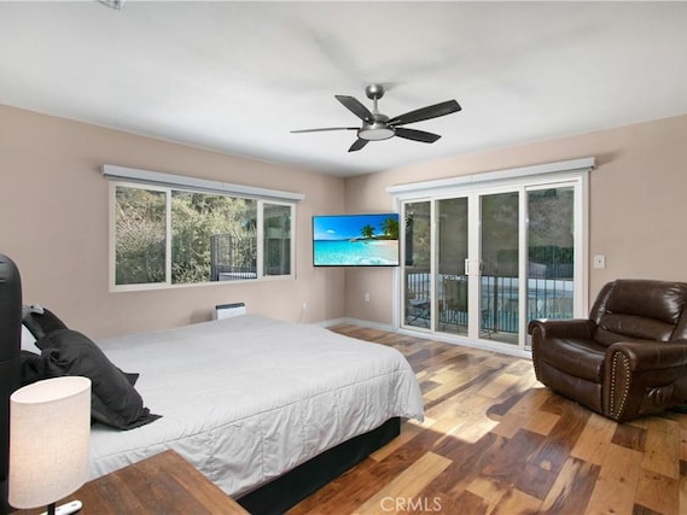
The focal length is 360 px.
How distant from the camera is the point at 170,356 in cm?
240

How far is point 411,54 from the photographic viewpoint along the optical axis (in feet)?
7.26

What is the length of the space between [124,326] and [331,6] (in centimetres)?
353

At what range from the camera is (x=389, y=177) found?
17.7 feet

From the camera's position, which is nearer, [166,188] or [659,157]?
[659,157]

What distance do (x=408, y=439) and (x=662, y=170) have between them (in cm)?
335

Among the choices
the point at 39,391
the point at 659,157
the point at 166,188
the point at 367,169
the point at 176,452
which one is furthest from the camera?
the point at 367,169

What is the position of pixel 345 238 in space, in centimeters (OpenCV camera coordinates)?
(4, -28, 516)

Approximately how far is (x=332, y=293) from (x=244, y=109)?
11.1 feet

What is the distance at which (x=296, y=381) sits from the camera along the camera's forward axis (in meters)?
1.91

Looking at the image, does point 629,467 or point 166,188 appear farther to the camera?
point 166,188

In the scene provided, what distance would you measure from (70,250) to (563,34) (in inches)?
167

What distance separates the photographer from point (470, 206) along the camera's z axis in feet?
14.8

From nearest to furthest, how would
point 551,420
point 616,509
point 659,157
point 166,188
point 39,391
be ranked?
point 39,391 < point 616,509 < point 551,420 < point 659,157 < point 166,188

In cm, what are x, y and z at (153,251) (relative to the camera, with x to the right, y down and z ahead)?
(-206, -7, 402)

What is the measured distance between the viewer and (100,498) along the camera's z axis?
3.44ft

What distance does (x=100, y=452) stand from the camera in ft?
4.27

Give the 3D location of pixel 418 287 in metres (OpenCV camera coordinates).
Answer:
(1.12, 0.45, 5.27)

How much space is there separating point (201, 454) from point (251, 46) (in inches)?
85.6

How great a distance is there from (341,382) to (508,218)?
321cm

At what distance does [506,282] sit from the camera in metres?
4.28

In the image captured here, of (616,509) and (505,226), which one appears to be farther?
(505,226)

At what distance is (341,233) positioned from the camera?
17.0ft
